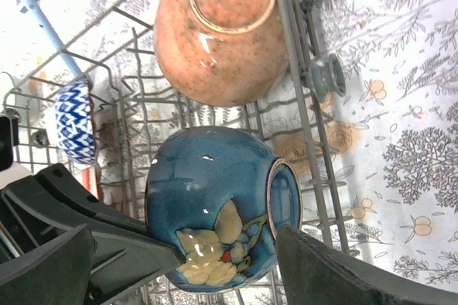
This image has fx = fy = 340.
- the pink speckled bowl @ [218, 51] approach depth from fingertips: 0.163 m
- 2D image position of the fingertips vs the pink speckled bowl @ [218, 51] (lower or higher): lower
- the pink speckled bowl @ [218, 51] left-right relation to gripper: right
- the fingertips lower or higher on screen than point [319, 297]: higher
